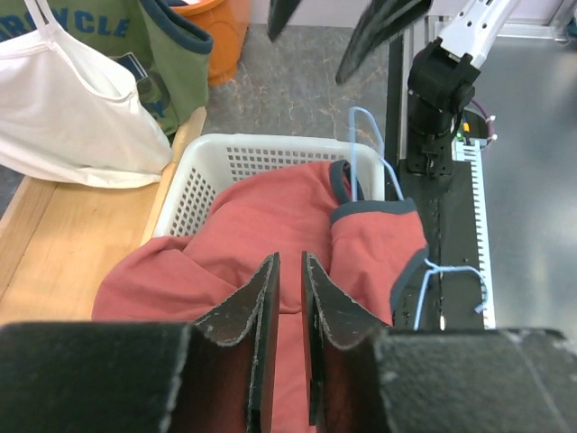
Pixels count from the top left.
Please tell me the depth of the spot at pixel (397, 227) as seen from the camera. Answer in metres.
0.375
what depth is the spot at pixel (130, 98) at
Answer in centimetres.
36.8
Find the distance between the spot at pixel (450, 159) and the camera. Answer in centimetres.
55.8
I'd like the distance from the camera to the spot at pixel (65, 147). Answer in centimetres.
44.1
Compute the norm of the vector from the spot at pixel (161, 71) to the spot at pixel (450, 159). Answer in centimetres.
44.3
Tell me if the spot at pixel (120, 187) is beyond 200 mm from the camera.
yep
